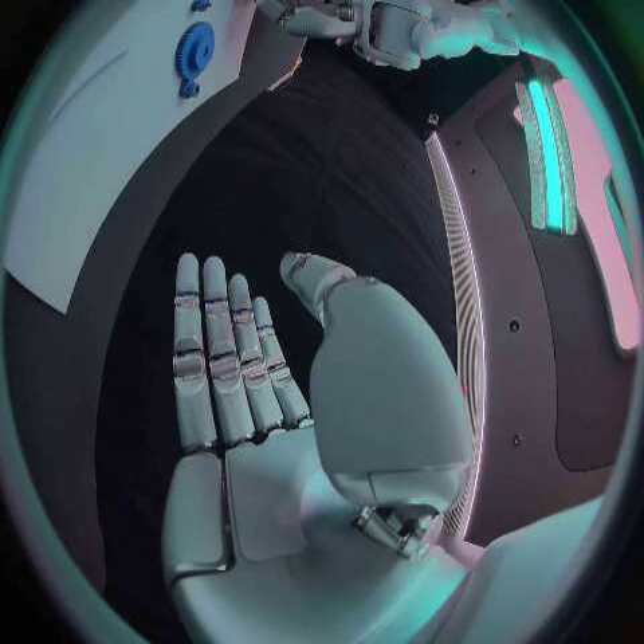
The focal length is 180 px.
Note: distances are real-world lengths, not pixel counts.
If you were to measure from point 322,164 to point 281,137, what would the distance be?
0.845 ft

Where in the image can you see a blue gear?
(195, 52)

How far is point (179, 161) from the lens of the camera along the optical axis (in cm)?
18.8

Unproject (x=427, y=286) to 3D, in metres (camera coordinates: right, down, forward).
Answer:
(0.711, -0.186, 1.033)

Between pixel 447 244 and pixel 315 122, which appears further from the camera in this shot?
pixel 447 244

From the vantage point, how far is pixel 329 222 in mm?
795

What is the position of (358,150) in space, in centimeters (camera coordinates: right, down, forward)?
(28.8, -94.4, 101.3)

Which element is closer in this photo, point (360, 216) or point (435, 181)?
point (360, 216)

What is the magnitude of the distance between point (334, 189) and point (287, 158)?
272mm

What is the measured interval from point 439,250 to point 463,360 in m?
0.70

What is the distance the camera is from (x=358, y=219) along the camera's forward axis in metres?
0.88

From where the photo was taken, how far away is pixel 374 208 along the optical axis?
0.95m

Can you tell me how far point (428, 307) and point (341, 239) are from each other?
25.87 inches

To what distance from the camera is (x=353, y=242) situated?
0.83 m

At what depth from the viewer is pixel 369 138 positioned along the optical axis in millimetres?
1117

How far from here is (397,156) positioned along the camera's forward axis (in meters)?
1.25

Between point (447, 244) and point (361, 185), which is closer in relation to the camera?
point (361, 185)

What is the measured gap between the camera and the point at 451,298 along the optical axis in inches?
45.61
